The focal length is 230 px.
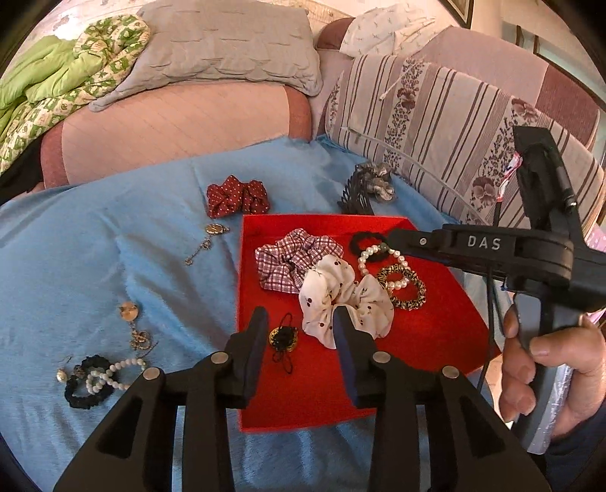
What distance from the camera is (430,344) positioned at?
196 mm

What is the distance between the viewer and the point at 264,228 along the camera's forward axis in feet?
0.951

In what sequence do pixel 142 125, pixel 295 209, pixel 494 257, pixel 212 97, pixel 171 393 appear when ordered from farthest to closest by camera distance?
pixel 212 97
pixel 142 125
pixel 295 209
pixel 494 257
pixel 171 393

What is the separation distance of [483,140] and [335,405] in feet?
1.638

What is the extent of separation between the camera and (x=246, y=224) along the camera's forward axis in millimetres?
278

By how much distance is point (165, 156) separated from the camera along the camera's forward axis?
17.88 inches

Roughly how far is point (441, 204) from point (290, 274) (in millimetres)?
412

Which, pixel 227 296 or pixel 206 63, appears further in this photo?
pixel 206 63

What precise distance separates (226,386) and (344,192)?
1.166 feet

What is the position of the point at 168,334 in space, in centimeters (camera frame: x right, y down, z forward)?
(-12.1, 7.4, 17.7)

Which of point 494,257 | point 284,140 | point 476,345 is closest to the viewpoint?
point 494,257

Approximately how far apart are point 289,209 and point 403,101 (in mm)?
398

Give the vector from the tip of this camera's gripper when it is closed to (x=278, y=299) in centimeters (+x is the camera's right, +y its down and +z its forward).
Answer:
(-2.2, 1.1, 9.5)

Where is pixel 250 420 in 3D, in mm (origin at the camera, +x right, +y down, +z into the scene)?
(-37, 121, 134)

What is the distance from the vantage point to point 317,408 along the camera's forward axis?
149mm

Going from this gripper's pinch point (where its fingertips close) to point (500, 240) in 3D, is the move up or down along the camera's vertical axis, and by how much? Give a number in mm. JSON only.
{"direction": "up", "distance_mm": 41}

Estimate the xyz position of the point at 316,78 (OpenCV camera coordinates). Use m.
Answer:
(0.046, -0.551, 0.584)

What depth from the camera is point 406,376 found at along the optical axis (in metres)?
0.066

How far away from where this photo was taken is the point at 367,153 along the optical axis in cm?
57.6

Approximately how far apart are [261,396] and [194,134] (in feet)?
1.838

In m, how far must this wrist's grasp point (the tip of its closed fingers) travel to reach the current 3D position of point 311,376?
0.077

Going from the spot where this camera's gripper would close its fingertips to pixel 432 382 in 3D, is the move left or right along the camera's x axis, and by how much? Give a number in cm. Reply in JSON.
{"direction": "right", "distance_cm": 4.8}

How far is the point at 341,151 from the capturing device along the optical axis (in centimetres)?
61.4

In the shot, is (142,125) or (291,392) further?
(142,125)

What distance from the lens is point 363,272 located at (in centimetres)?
25.8

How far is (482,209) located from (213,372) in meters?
0.501

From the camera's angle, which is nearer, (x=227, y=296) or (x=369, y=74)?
(x=227, y=296)
